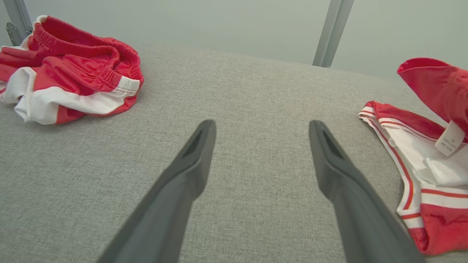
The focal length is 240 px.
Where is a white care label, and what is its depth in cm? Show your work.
Pixel: (450, 140)
Edge pixels: (442, 152), (459, 127)
Size in the image = √((459 − 442)² + (152 − 127)²) = 30 px
Actual size ≈ 3.0 cm
Depth = focal length × actual size ÷ size in the image = 240 × 3.0 ÷ 30 = 24.0 cm
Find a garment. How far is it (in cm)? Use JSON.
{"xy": [69, 77], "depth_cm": 25.9}
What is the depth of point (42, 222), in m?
0.175
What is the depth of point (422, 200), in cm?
20.7
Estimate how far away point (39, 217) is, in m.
0.177
